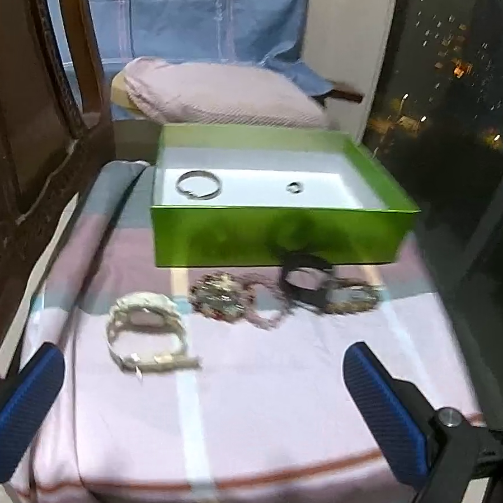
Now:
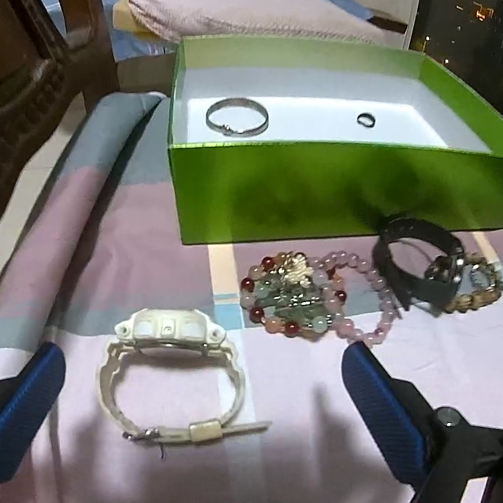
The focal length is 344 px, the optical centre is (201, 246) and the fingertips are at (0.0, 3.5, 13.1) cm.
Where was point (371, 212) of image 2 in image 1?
[281, 251]
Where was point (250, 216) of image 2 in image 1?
[200, 251]
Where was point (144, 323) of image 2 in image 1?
[133, 297]
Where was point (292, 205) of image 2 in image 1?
[227, 245]
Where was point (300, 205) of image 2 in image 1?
[232, 245]
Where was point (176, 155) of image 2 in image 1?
[155, 211]
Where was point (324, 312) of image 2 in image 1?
[238, 306]
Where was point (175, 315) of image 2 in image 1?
[150, 294]
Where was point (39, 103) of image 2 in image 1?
[70, 170]
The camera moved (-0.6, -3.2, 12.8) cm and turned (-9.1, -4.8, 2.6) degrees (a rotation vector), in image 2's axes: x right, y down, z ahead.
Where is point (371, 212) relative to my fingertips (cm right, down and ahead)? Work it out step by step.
Same point in image 1: (281, 251)
Lens distortion: too large to triangulate
Depth by eye ≈ 19.3 cm
Right of the camera ≈ 10.5 cm
Down from the camera ≈ -2.1 cm
Offset = (right, down, depth) − fingertips = (10.5, -2.1, 19.3) − (0.0, 3.5, 13.1) = (10.5, -5.6, 6.2) cm
Between the fingers? no
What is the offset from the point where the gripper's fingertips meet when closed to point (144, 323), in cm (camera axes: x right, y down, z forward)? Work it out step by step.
Same point in image 1: (133, 297)
Lens distortion: small
Corrected for the turn = (133, 297) rotated by (9.1, 4.8, -2.6) degrees = (164, 244)
Parallax in y = 244 − 323 = -79 px
Pixels from centre = 244 − 246 = -2 px
Depth = (focal length × move down − pixels from centre × move ahead) / parallax = (344 × (-3.2) − (-2) × 12.8) / (-79) = (-1100.8 − (-25.6)) / (-79) = -1075.2 / (-79) = 13.6 cm
Right of the camera = (x − centre x) × depth / focal length = (144 − 201) × 13.6 / 344 = -2.3 cm
Down from the camera = (y − centre y) × depth / focal length = (323 − 246) × 13.6 / 344 = 3.0 cm
Offset = (right, down, depth) − fingertips = (-2.3, 3.0, 13.6) − (0.0, 3.5, 13.1) = (-2.3, -0.5, 0.5) cm
Between the fingers? maybe
